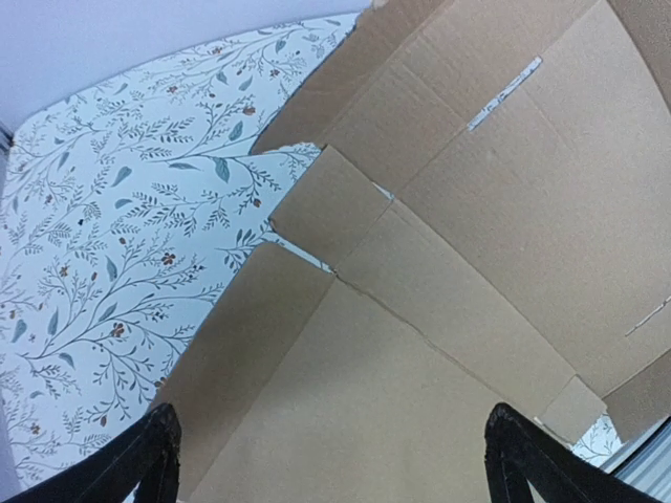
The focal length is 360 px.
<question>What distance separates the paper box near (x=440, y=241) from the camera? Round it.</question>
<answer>9 inches, roughly.</answer>
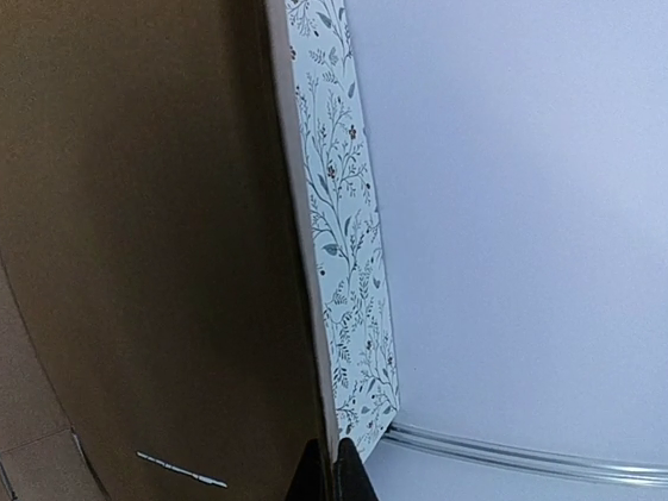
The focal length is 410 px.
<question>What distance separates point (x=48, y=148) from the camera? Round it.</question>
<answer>5 inches, roughly.</answer>
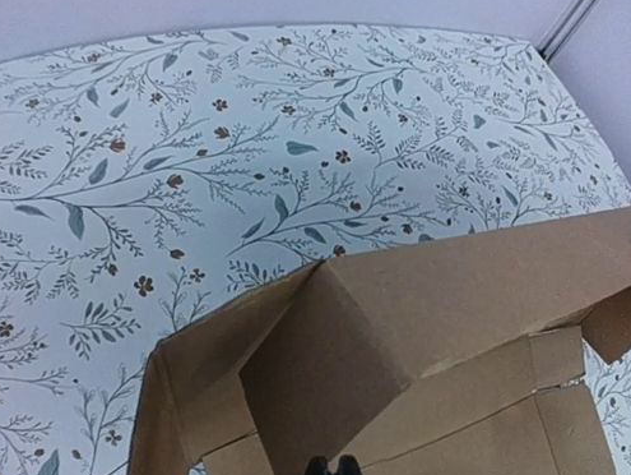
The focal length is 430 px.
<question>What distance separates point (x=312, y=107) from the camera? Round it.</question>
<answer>19 inches, roughly.</answer>
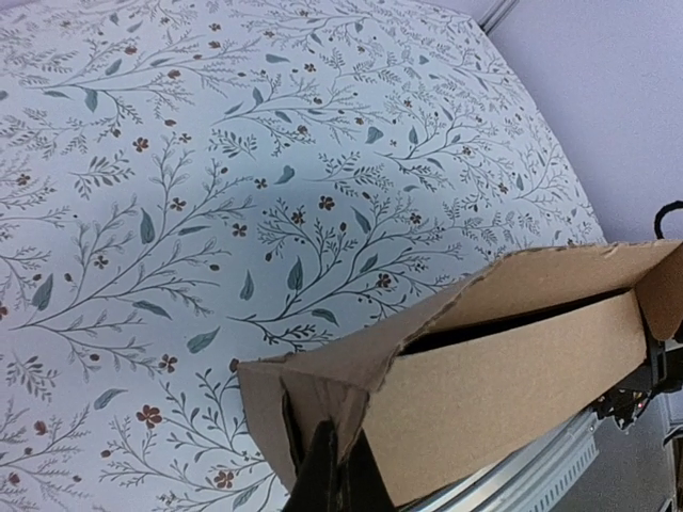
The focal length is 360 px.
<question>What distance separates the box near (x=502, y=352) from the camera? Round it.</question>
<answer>6 inches, roughly.</answer>
